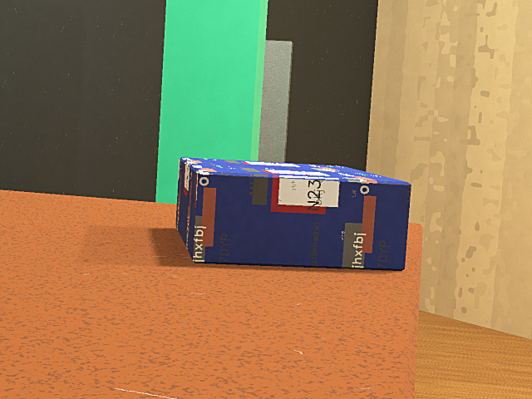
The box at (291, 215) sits 28.3 cm from the camera.
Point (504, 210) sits 360.3 cm from the camera.
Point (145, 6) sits 336.3 cm from the camera.
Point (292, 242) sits 28.4 cm from the camera.
